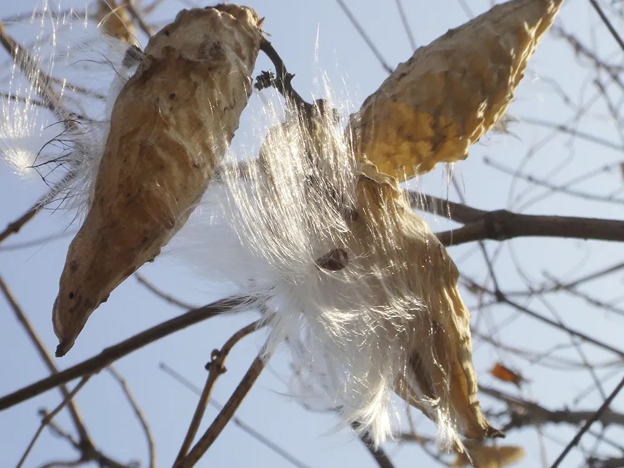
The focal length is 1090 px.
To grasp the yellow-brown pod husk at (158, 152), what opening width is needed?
about 2.5 cm
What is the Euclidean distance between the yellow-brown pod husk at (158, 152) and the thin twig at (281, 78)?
about 5.5 cm
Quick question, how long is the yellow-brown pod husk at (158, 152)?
about 8.9 cm
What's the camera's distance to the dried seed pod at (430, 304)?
about 27.1 cm
